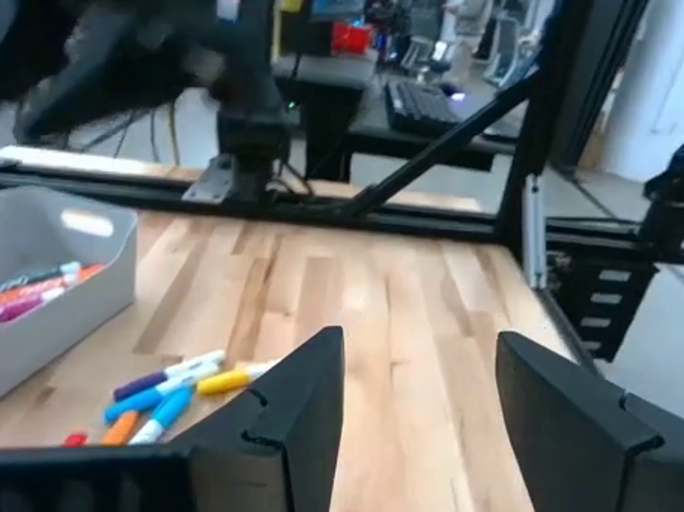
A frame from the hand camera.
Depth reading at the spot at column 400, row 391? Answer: 15.8 inches.
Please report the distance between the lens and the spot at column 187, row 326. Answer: 17.7 inches.
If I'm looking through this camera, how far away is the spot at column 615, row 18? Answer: 120.4 inches.
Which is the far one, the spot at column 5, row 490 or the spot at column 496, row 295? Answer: The spot at column 496, row 295.
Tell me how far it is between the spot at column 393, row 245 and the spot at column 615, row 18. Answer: 132.0 inches.
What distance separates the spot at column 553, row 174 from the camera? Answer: 135.5 inches.
